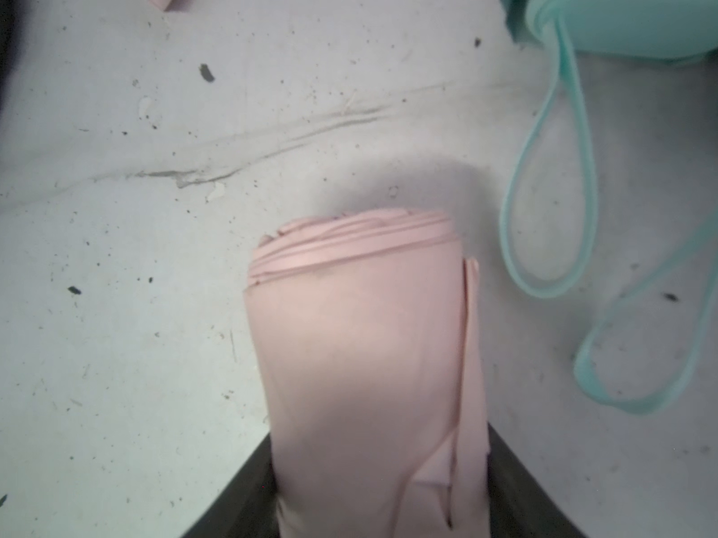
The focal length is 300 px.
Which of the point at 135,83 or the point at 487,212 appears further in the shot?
the point at 135,83

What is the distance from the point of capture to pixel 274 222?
12.3 centimetres

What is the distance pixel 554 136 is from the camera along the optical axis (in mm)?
94

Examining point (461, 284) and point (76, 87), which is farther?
point (76, 87)

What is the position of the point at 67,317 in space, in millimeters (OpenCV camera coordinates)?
(-139, 22, 154)

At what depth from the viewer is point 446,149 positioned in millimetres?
103

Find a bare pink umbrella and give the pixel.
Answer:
(363, 349)

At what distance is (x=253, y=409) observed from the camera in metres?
0.125

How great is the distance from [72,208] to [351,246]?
16.2 centimetres

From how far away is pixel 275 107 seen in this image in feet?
0.404

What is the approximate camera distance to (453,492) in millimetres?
67

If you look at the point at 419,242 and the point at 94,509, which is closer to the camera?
the point at 419,242

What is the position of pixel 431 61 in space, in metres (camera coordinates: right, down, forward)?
(0.026, -0.069, 0.105)

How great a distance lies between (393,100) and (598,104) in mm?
67

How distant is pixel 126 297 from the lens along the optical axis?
0.144m

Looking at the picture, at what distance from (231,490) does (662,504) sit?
123 millimetres

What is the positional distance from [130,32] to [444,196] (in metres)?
0.162

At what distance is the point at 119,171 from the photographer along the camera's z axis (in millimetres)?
146
